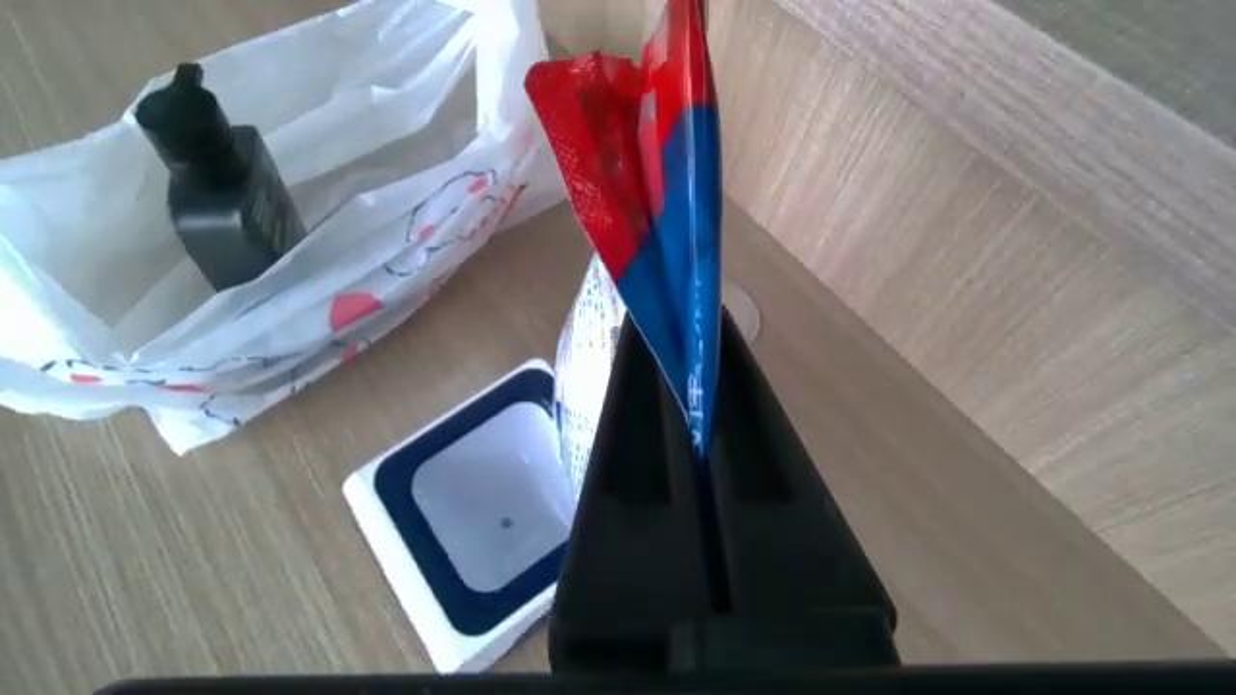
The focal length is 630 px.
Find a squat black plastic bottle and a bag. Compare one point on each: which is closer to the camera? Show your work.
Squat black plastic bottle: pixel (238, 222), depth ≈ 29.0 cm
Bag: pixel (375, 89), depth ≈ 42.2 cm
Depths: 29.0 < 42.2
Answer: squat black plastic bottle
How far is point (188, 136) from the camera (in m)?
0.27
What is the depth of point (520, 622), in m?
0.25
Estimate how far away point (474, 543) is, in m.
0.25
